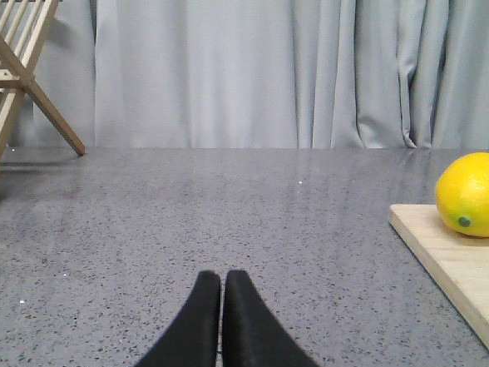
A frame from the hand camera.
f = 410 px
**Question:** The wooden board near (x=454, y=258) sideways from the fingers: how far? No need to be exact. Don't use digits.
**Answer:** Right seventeen centimetres

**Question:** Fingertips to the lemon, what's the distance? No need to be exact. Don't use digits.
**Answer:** Twenty-eight centimetres

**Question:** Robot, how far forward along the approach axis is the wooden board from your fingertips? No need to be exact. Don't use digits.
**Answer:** Seventeen centimetres

